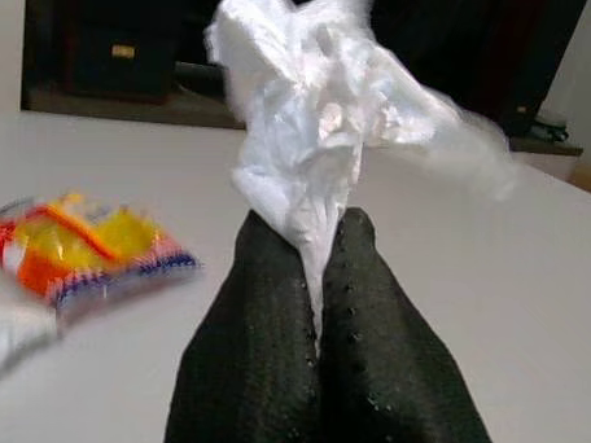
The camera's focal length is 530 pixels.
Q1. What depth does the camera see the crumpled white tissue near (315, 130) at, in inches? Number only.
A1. 3.6

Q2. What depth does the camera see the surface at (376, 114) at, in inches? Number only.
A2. 4.2

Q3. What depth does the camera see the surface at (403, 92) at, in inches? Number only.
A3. 4.5

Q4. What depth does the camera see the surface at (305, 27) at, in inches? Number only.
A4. 4.3

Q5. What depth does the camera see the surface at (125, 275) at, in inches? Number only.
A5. 10.8

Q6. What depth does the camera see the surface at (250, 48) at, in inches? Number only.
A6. 3.9

